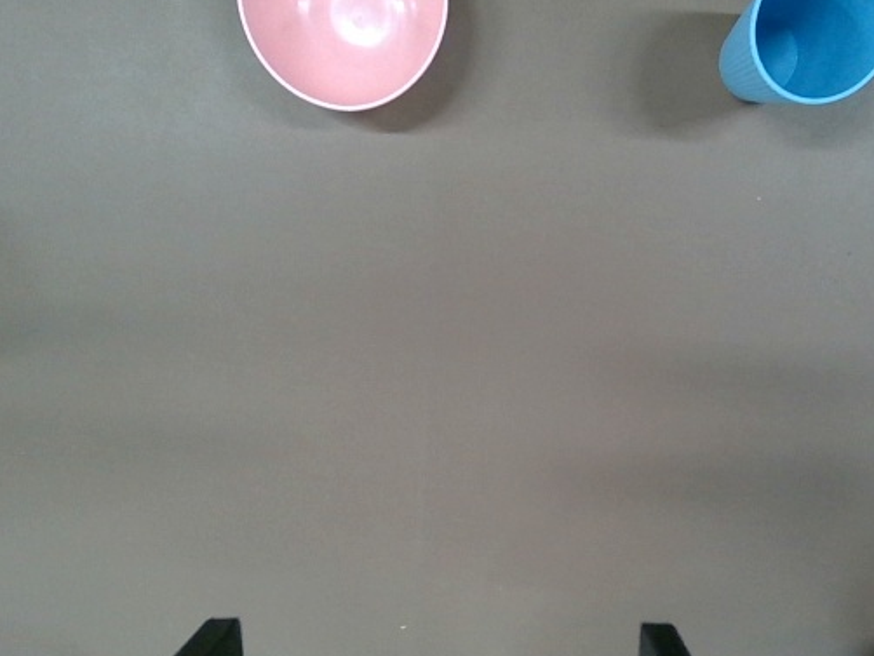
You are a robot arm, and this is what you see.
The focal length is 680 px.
Measured left/right from the fingertips, the pink bowl @ (345, 40) sits three inches left.
The fingertips would come level with the pink bowl @ (345, 40) after a forward move of thirteen inches.
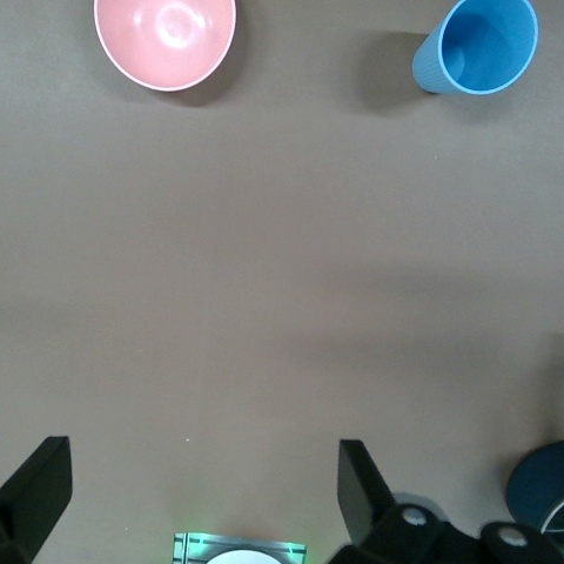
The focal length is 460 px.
The fingertips would come level with the pink bowl @ (167, 44) after a forward move of fourteen inches.
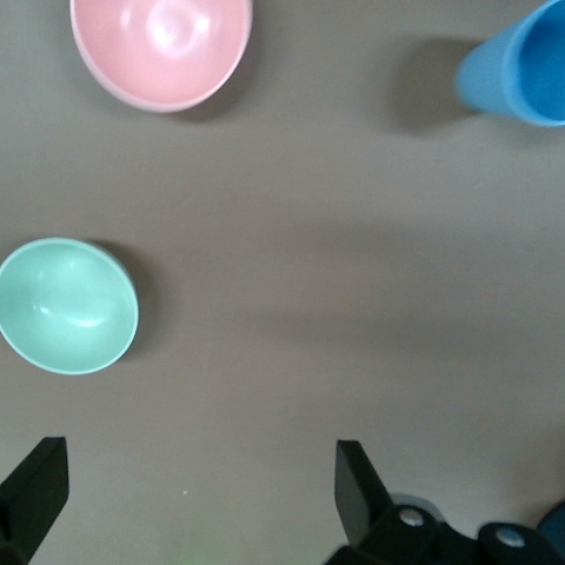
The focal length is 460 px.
The fingertips would come level with the pink bowl @ (160, 53) after a forward move of ten inches.
